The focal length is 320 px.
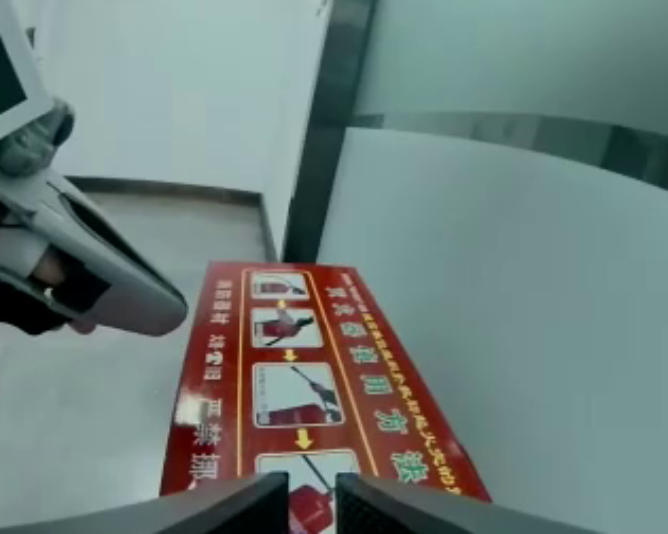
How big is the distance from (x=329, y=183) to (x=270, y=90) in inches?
91.12

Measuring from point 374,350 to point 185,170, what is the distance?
3.17 meters

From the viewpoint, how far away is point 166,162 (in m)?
2.82

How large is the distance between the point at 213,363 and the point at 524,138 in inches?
14.82

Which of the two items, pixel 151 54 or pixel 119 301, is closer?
pixel 119 301

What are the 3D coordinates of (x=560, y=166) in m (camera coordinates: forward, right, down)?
(0.269, 0.212, -0.100)

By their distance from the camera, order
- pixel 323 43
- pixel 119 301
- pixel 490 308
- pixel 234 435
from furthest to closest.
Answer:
pixel 323 43
pixel 490 308
pixel 234 435
pixel 119 301

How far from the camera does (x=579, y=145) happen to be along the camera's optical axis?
25.0 cm

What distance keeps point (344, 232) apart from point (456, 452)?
68.2cm

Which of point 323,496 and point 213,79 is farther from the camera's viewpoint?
point 213,79

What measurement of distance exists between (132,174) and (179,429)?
11.050 ft

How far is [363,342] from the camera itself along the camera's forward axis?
0.28 metres

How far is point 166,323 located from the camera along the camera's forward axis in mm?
161

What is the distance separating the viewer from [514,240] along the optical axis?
311 mm

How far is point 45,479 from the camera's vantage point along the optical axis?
1.695ft

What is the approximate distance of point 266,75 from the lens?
106.75 inches

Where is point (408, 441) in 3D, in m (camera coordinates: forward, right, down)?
(0.190, 0.052, 0.115)

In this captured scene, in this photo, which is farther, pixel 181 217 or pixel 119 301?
pixel 181 217

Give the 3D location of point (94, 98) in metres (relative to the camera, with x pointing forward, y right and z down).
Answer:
(2.418, -2.184, -1.677)

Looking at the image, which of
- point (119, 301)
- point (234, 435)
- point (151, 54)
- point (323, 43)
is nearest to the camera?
point (119, 301)

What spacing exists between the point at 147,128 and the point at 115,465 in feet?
9.77

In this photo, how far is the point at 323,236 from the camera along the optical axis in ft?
3.40

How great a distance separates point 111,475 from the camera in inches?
23.67
